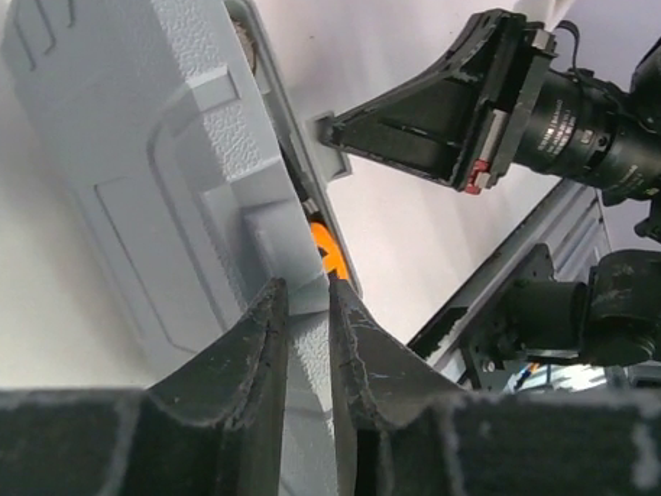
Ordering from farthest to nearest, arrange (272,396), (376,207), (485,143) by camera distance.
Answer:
(376,207), (485,143), (272,396)

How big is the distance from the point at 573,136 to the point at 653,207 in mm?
79

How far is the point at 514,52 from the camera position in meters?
0.299

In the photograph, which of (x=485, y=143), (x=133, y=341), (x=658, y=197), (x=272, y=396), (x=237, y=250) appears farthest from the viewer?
(x=658, y=197)

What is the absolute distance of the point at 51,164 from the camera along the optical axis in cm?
24.0

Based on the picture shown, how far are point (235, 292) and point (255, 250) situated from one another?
0.049 feet

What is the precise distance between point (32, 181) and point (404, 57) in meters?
0.315

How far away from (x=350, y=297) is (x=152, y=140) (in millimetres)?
72

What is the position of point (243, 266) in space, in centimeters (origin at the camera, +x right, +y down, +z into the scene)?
(-2.3, 0.5, 14.7)

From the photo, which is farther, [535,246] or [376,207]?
[535,246]

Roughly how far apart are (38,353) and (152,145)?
0.129 metres

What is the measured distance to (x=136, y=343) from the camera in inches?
10.26

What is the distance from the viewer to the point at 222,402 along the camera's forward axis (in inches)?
2.82

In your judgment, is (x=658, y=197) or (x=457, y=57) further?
(x=658, y=197)

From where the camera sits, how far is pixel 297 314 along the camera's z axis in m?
0.150

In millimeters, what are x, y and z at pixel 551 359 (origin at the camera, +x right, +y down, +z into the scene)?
(199, 100, 515)

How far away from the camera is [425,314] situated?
1.467 ft

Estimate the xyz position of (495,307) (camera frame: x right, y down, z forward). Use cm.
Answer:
(14.7, 5.2, 50.7)

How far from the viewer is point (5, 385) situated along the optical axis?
0.727 ft

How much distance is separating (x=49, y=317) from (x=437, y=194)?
0.325 meters

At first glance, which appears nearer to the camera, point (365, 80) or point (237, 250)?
point (237, 250)

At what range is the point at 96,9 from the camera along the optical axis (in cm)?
14.2

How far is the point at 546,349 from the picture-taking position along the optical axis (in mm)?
507
